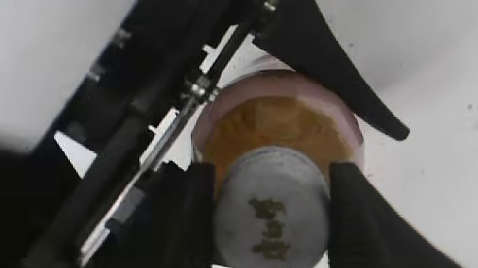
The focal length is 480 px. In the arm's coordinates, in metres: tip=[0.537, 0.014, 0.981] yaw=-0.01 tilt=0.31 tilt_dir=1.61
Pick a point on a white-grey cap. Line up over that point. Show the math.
White-grey cap: at (271, 215)
Where the gripper would land: (273, 201)
Gap right in the image ≈ 0.000 m
Gap up in the image ≈ 0.001 m
Image right, in the arm's axes = (cos(yaw), sin(yaw)) = (cos(-0.01), sin(-0.01)) = (1.000, -0.010)
Image up, in the arm's axes = (-sin(yaw), cos(yaw)) = (0.010, 1.000)
Move = gap right * image right + gap up * image up = 0.000 * (1.000, -0.010) + 0.001 * (0.010, 1.000) = (0.000, 0.001) m
Target = tip + move = (0.537, 0.014) + (0.000, 0.001) = (0.537, 0.015) m
Distance to move = sqrt(0.000^2 + 0.001^2) = 0.001 m
Lined up to begin with (within 0.02 m)? 0.001 < 0.02, so yes
